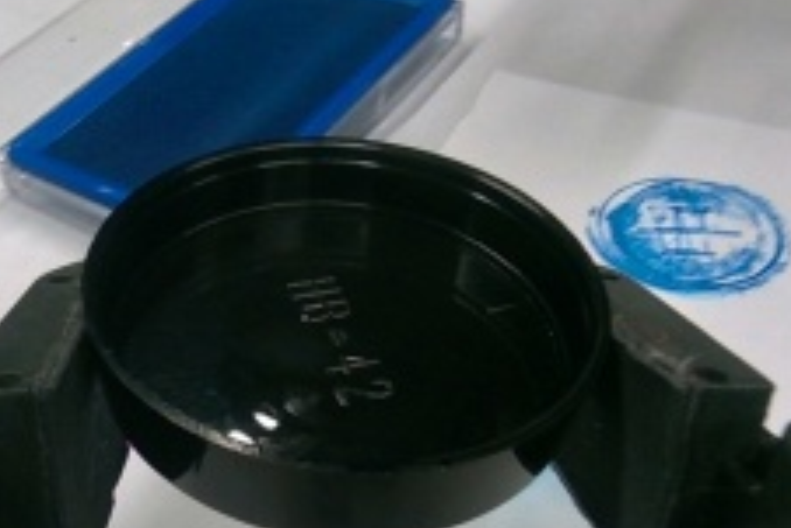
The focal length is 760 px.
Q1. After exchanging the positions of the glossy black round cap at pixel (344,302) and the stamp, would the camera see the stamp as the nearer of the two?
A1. yes

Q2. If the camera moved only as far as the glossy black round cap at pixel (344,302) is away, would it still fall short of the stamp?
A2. yes

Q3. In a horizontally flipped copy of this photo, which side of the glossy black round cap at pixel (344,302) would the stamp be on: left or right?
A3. left

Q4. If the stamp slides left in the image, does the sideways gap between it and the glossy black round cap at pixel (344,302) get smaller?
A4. yes

